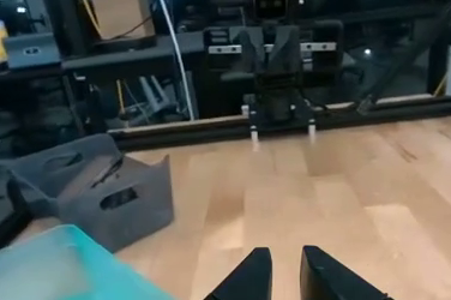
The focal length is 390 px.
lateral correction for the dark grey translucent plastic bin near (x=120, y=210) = left
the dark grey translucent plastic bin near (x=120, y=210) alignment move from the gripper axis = left 15.2 centimetres, down 10.3 centimetres
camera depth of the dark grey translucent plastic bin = 42.1 centimetres
